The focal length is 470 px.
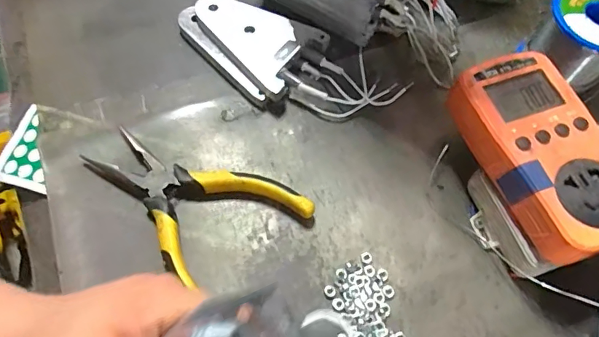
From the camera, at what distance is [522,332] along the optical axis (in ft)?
0.942

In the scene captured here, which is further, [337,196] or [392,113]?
[392,113]

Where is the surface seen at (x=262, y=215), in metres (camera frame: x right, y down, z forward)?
(-0.025, 0.032, 0.314)

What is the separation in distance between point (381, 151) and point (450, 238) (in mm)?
78

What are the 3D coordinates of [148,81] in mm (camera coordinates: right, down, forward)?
(-116, -67, 356)

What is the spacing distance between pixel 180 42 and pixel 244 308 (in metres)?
0.259

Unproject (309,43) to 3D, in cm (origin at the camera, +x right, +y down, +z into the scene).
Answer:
(0.8, -9.7, 35.9)

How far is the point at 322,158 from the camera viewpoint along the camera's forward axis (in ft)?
1.099

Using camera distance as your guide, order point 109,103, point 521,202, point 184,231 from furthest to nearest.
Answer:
point 109,103 > point 184,231 > point 521,202

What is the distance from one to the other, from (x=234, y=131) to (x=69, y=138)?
11.6cm

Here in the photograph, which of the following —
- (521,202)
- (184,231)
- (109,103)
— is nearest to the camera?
(521,202)

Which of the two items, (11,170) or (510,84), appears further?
(11,170)

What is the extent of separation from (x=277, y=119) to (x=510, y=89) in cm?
16.1

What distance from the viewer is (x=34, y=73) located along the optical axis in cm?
36.7

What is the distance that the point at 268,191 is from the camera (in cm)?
30.7

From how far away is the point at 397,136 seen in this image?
347mm

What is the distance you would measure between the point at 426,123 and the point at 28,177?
0.951ft

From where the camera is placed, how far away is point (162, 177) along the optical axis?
307 millimetres

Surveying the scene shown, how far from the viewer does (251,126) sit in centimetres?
34.4

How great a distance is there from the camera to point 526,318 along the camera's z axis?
0.291 meters

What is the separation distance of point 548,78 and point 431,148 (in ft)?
0.290

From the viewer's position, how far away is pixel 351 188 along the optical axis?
1.069 feet

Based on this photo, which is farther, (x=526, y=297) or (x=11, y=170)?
(x=11, y=170)
